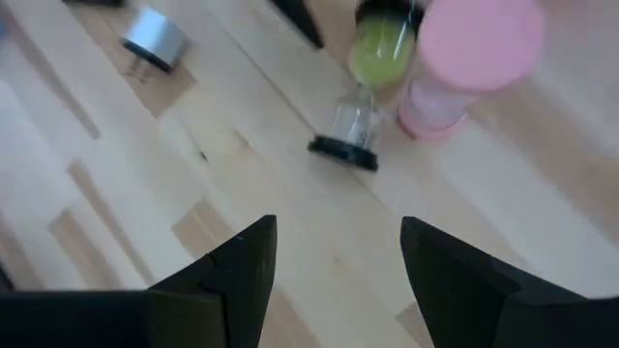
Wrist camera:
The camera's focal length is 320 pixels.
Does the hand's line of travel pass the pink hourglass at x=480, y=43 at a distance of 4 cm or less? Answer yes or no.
no
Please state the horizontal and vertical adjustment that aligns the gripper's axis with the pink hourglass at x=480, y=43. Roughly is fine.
You'd move 5 cm right and 6 cm up.
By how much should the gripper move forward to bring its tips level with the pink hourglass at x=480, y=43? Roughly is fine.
3 cm ahead.
